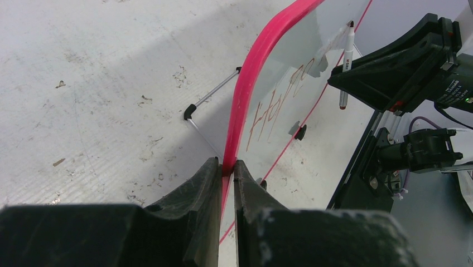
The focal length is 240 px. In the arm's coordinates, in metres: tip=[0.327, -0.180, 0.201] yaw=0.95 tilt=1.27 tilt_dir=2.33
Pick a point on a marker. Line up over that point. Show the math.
Marker: at (345, 97)
Where the gripper would land: (153, 191)
Error right in the picture ~ 0.221 m
Error up in the picture ~ 0.134 m
Picture right, in the arm's axes = (cos(yaw), sin(yaw)) = (cos(0.95), sin(0.95)) = (0.582, 0.813)
Picture up, in the arm's axes = (-sin(yaw), cos(yaw)) = (-0.813, 0.582)
Move = error right * picture right + error up * picture up = 0.221 * (0.582, 0.813) + 0.134 * (-0.813, 0.582) = (0.020, 0.258) m
New position = tip + move = (0.327, -0.180) + (0.020, 0.258) = (0.347, 0.078) m
Distance to move = sqrt(0.020**2 + 0.258**2) = 0.259 m
Lined up to begin with (within 0.02 m)? 0.259 >= 0.02, so no
